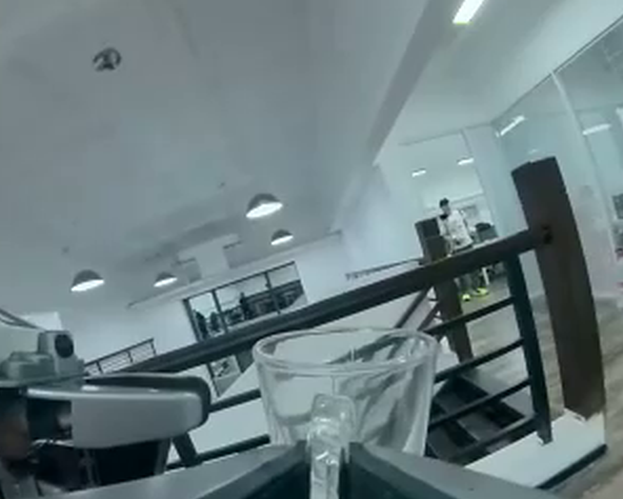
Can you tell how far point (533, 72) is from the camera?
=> 2710 mm.
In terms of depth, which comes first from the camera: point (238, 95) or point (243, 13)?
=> Point (243, 13).
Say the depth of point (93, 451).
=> 155 mm.
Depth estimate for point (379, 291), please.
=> 1059 mm.
